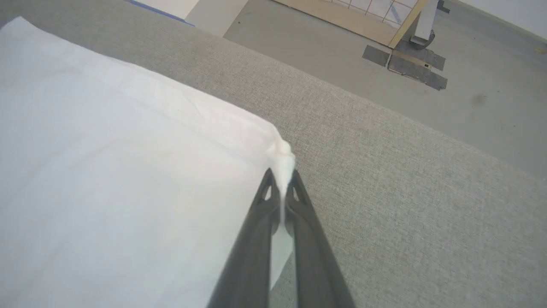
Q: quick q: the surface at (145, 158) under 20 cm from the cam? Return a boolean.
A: True
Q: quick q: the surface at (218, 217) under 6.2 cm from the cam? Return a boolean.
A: False
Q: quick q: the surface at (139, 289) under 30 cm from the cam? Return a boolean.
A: True
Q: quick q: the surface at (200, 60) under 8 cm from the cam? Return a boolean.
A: False
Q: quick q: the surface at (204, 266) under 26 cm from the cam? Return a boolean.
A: True
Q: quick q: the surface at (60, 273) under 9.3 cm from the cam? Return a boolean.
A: False
